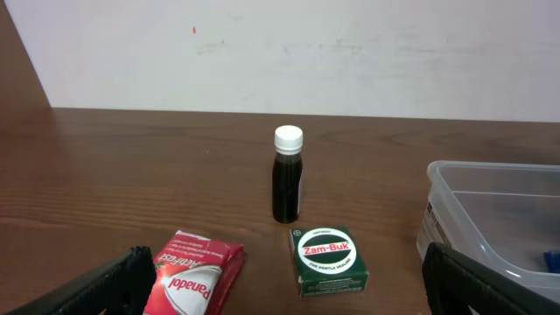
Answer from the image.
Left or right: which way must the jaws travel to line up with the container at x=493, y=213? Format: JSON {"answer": "right"}
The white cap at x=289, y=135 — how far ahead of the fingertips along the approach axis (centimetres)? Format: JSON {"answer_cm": 20.0}
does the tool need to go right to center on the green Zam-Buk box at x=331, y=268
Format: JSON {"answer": true}
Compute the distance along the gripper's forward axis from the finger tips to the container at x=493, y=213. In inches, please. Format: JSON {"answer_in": 6.8}
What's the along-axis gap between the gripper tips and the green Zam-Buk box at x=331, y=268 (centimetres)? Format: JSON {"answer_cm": 11.9}
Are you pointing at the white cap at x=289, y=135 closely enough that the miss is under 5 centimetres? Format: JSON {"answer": true}
